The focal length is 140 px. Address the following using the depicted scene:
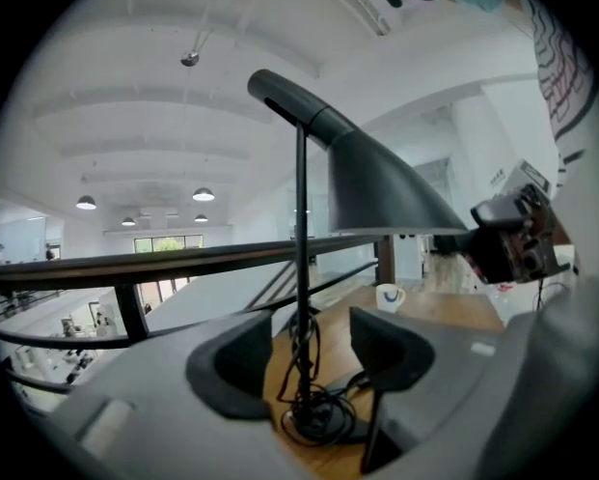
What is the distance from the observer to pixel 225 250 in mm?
431

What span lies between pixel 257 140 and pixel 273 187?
1.725 metres

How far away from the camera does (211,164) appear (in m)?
3.970

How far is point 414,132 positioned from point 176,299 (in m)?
5.215

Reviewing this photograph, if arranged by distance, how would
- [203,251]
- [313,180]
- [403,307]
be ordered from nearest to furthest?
[203,251], [403,307], [313,180]

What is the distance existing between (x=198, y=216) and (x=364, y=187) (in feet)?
25.110

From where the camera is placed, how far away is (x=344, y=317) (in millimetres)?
547

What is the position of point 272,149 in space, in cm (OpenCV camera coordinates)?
(-65.6, -215.2, 310.9)

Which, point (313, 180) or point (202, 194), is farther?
point (313, 180)

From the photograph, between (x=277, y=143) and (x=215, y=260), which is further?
(x=277, y=143)

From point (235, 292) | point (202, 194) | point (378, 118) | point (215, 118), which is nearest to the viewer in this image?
point (378, 118)

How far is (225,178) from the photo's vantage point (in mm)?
4826

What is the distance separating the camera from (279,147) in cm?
287.1

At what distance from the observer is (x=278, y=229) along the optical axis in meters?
3.596

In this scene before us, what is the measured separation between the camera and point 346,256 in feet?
13.682

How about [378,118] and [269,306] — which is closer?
[269,306]

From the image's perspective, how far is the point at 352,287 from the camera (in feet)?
10.873

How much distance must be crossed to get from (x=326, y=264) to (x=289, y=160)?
11.121 feet

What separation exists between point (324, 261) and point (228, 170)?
4.560 m

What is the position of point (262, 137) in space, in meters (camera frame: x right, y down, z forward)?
(-1.037, -2.830, 3.500)

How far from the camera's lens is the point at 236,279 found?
1955 millimetres

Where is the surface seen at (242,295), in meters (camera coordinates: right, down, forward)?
(-0.815, 0.785, 1.944)

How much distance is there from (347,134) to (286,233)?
11.775ft
